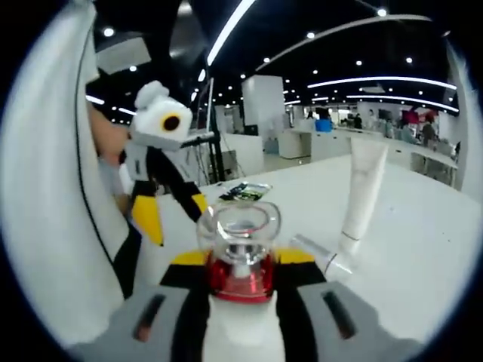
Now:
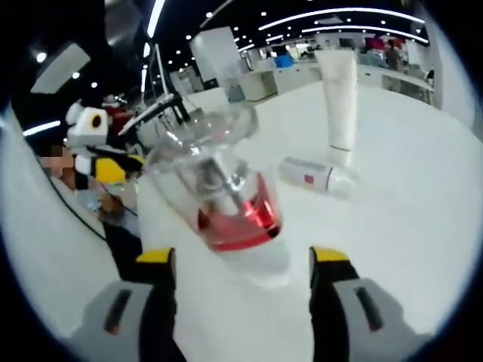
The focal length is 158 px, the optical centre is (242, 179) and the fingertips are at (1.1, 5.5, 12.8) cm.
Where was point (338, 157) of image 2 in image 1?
[346, 244]
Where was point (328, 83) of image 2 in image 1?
[356, 173]
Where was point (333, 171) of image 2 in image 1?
[335, 257]
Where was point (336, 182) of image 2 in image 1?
[336, 267]
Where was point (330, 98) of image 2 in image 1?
[354, 187]
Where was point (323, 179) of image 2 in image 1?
[324, 263]
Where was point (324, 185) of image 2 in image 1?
[323, 268]
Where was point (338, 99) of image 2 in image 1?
[361, 189]
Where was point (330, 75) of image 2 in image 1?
[360, 166]
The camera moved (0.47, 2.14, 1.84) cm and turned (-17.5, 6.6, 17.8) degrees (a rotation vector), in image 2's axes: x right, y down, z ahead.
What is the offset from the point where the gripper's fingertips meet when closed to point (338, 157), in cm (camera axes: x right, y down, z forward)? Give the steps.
Same point in image 1: (346, 244)
Lens distortion: too large to triangulate
Depth by eye ≈ 22.8 cm
Right of the camera ≈ 16.0 cm
Down from the camera ≈ -3.6 cm
From the fingertips = (right, down, depth) − fingertips = (16.0, -3.6, 22.8) − (1.1, 5.5, 12.8) = (14.9, -9.1, 10.0) cm
Between the fingers? no
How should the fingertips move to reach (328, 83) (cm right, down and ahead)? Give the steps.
Same point in image 1: (356, 173)
Lens distortion: too large to triangulate
Depth by eye ≈ 16.4 cm
Right of the camera ≈ 11.8 cm
Down from the camera ≈ -13.2 cm
From the fingertips = (right, down, depth) − fingertips = (11.8, -13.2, 16.4) − (1.1, 5.5, 12.8) = (10.7, -18.7, 3.6) cm
Between the fingers? no
